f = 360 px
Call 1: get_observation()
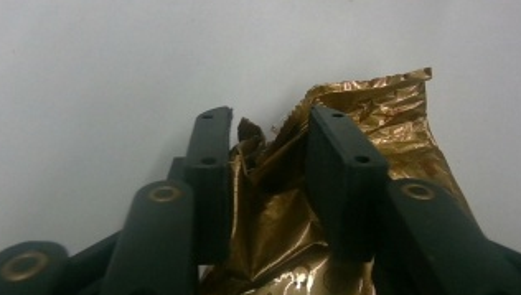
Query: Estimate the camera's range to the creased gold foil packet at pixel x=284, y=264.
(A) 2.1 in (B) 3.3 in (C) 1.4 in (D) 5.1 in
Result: (B) 3.3 in
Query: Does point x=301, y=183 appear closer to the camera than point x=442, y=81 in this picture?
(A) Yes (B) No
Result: (A) Yes
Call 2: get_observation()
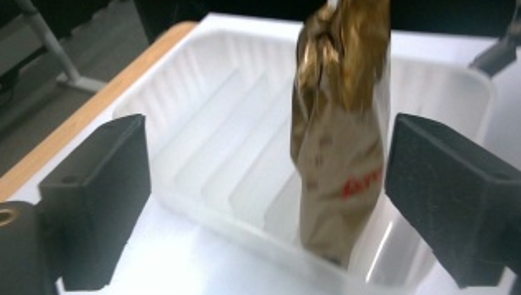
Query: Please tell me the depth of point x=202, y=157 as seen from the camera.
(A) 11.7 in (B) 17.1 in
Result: (A) 11.7 in
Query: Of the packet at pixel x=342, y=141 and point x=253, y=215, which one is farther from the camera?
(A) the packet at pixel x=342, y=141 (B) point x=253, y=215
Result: (B) point x=253, y=215
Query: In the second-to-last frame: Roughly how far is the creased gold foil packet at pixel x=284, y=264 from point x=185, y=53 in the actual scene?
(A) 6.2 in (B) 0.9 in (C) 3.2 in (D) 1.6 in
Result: (C) 3.2 in
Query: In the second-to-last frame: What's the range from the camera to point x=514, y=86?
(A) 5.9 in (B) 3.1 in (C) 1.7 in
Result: (A) 5.9 in
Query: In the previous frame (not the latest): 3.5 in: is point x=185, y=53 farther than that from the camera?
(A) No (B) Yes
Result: (B) Yes
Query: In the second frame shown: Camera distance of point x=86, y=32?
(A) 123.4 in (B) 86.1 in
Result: (B) 86.1 in
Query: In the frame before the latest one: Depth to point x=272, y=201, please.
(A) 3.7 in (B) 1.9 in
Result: (A) 3.7 in
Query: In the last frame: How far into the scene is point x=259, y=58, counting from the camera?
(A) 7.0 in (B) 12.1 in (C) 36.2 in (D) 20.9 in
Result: (B) 12.1 in
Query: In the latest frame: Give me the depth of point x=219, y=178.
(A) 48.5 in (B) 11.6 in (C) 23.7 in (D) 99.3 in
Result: (B) 11.6 in
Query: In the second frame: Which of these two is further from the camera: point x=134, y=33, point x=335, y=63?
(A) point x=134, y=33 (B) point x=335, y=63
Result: (A) point x=134, y=33
